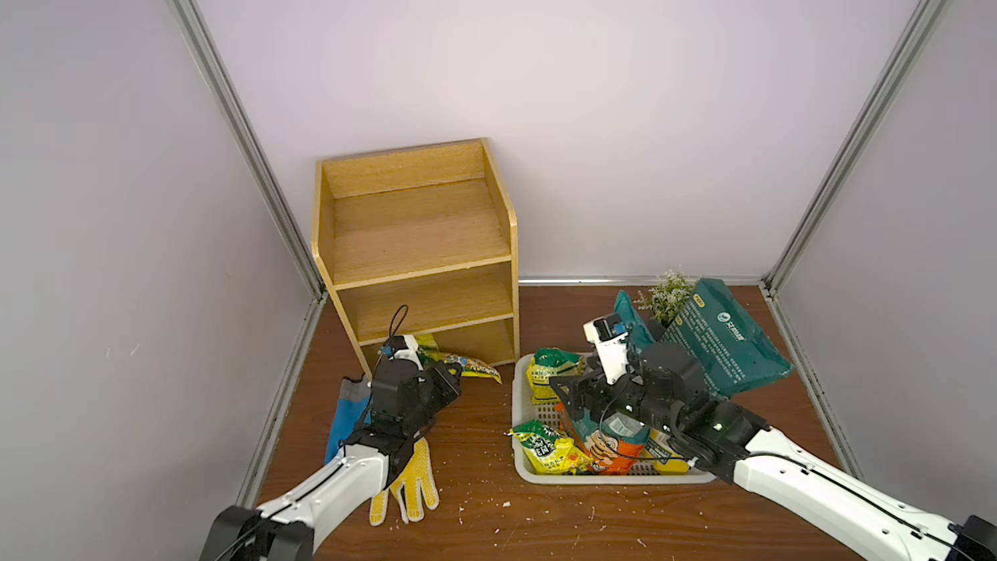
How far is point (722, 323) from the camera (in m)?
0.789
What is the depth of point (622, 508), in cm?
87.1
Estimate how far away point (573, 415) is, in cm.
67.6
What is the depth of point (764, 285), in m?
1.264
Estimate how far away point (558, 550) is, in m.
0.827
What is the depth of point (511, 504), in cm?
87.9
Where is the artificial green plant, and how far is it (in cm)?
(665, 300), 96.7 cm
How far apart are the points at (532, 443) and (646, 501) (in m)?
0.247
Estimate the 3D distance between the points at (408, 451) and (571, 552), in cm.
35.5
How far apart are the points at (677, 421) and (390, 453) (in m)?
0.367
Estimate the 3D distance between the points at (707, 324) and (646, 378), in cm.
28.6
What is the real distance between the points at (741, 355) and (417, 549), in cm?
63.1
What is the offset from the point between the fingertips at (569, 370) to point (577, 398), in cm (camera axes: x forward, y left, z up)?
-9.8, 0.0, -2.9
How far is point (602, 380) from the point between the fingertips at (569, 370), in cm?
10.6
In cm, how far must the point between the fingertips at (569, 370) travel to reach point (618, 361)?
11.3
